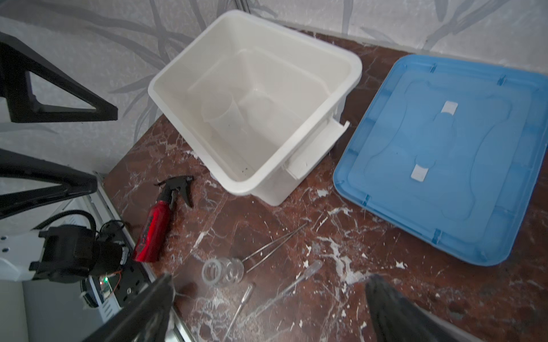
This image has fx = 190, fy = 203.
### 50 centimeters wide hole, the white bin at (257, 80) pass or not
Yes.

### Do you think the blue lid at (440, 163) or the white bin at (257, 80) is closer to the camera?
blue lid

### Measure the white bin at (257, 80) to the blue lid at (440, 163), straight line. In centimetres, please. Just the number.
41.7

